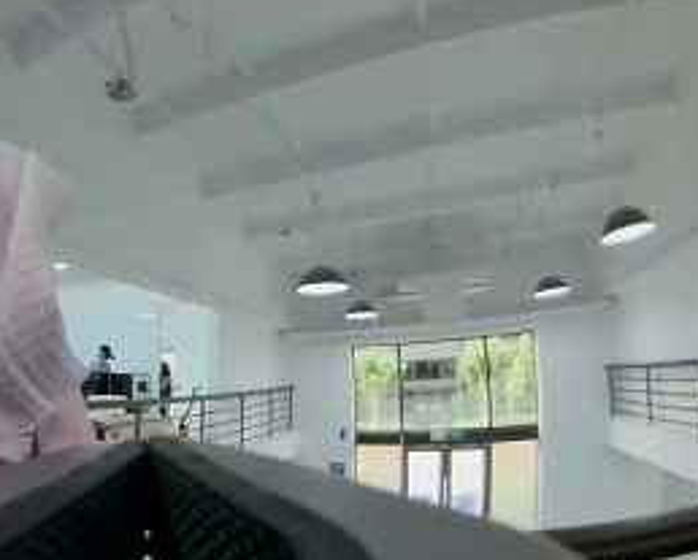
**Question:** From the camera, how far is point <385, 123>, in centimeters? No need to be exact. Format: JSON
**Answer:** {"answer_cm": 436}

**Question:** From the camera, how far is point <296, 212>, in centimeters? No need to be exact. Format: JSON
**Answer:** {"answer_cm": 596}

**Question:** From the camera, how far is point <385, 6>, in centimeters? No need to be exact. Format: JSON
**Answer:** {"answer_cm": 281}

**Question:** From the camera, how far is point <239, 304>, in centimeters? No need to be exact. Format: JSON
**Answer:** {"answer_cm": 588}

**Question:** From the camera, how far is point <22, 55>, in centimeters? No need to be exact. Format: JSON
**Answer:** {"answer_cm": 199}

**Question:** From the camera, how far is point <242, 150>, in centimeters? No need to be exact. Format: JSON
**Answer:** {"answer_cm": 437}

